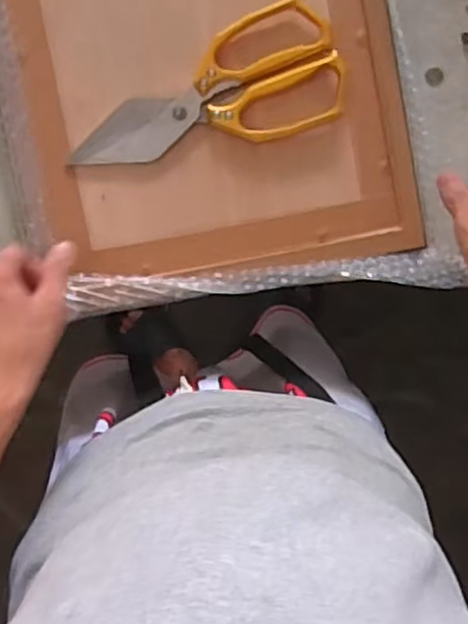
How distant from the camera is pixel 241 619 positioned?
0.814ft

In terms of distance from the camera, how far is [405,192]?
21.85 inches

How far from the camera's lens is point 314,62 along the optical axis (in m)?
0.53

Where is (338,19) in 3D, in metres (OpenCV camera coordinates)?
(0.086, -0.238, 0.545)

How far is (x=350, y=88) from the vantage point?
547mm

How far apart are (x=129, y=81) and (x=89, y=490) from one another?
12.52 inches

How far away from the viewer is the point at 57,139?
0.54 meters

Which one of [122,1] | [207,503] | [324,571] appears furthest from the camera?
[122,1]

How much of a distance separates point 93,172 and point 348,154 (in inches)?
8.22

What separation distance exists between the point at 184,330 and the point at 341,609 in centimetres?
99.3

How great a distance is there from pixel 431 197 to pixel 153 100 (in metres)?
0.25

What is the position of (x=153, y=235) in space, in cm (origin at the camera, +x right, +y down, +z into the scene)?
(-6.6, -6.3, 55.9)

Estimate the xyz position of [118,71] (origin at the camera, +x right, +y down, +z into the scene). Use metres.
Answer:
(-0.091, -0.192, 0.542)

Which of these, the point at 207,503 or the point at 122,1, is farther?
the point at 122,1

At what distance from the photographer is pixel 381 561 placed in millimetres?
311

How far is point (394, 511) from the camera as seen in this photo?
0.38 metres

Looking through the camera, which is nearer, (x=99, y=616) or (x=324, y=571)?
(x=99, y=616)

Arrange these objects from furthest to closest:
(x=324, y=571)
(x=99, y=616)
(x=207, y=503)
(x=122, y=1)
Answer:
1. (x=122, y=1)
2. (x=207, y=503)
3. (x=324, y=571)
4. (x=99, y=616)

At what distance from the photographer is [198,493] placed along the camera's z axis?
1.143 ft

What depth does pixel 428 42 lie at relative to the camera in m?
0.57

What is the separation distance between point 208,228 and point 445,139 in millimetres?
218

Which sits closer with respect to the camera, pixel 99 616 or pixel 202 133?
pixel 99 616

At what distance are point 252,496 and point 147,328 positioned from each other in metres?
0.97
